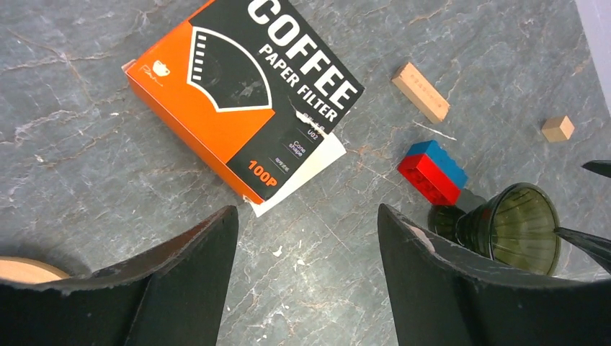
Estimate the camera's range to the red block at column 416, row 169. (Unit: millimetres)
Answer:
318 mm, roughly.
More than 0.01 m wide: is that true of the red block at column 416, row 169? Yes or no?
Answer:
Yes
